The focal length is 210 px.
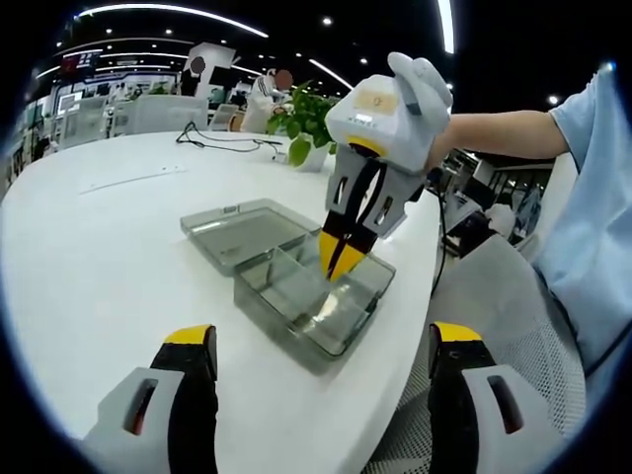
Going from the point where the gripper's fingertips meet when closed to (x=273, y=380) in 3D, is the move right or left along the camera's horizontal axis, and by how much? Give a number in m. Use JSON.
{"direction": "left", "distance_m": 0.043}

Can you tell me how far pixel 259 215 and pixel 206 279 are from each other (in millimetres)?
132

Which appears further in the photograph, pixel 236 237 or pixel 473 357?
pixel 236 237

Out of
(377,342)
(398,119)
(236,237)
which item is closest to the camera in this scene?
(398,119)

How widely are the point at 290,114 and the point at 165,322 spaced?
0.70m

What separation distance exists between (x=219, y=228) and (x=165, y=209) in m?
0.13

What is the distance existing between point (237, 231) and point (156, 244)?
0.371ft

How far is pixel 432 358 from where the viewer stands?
0.265 feet

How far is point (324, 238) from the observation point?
0.20 meters

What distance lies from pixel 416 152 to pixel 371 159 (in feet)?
0.19

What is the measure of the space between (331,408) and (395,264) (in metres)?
0.28

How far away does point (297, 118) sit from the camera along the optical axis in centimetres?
59.4

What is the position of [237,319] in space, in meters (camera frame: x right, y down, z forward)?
(-0.079, 0.079, 0.174)

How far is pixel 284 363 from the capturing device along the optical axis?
0.15 meters

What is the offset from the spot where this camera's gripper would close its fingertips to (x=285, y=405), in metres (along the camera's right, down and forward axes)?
(-0.031, 0.073, 0.004)

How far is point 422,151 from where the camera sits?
116mm

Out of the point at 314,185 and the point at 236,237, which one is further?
the point at 314,185

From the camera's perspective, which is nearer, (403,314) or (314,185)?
(403,314)

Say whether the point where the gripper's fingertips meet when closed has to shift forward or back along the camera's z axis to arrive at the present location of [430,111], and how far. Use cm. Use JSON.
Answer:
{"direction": "back", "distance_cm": 2.4}

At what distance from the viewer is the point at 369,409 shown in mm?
132

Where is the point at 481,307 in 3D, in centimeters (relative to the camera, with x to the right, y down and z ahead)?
(23.0, 10.3, 22.1)

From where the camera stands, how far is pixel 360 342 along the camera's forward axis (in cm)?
19.7

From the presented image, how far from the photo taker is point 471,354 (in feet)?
0.21

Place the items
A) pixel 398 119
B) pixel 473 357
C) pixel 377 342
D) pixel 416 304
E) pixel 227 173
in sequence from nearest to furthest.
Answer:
pixel 473 357
pixel 398 119
pixel 377 342
pixel 416 304
pixel 227 173

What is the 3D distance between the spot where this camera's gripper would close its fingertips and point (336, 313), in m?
0.11

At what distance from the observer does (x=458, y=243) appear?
8.056 ft

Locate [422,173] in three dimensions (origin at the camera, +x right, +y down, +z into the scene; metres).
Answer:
(0.081, -0.050, 0.148)
